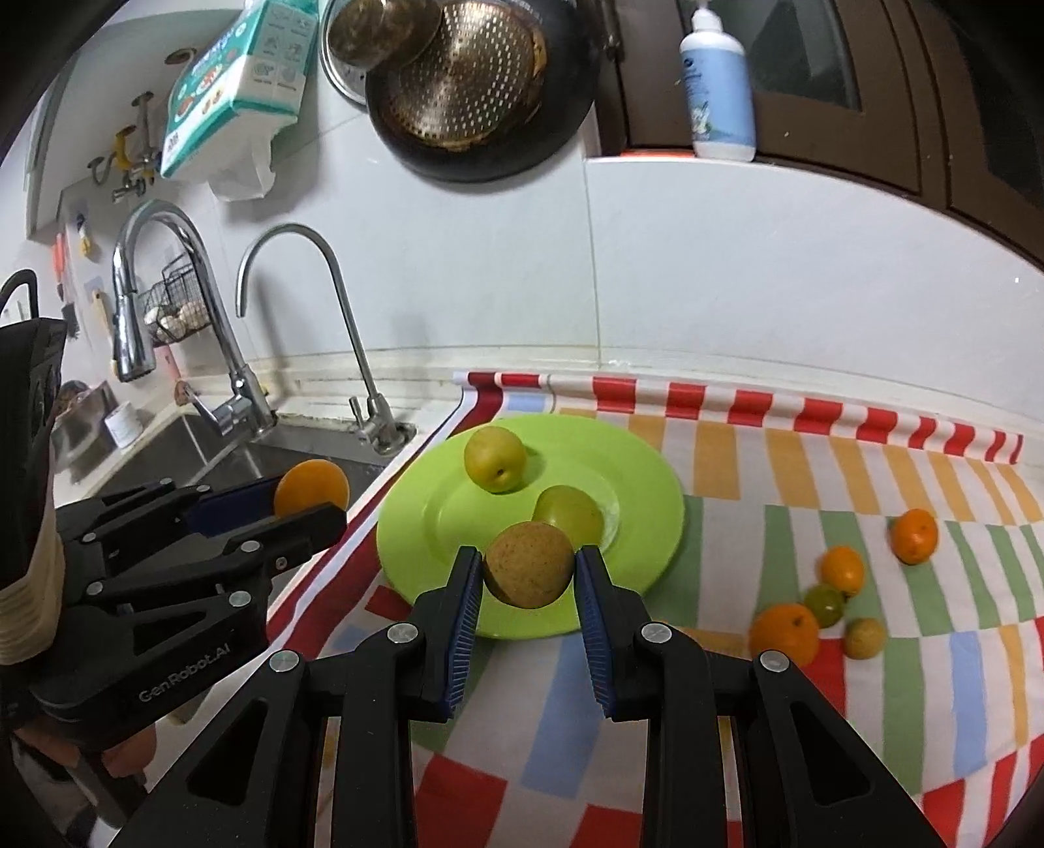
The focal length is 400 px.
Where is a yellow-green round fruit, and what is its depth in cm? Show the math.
Pixel: (563, 507)
Edge pixels: (541, 493), (601, 537)
Span in the image = sqrt((601 - 541)**2 + (537 - 493)**2) = 74 px
Real span ~ 4.5 cm
Depth = focal length * real span / span in the image = 400 * 4.5 / 74 = 24.3 cm
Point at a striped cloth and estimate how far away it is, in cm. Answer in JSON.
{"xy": [527, 766], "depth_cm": 15.1}
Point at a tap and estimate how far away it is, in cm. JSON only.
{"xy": [252, 402], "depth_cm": 49.3}
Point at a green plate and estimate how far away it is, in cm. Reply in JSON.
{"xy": [432, 513], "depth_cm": 30.0}
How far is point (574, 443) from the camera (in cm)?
34.5
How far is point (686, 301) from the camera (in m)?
0.330
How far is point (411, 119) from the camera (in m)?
0.257
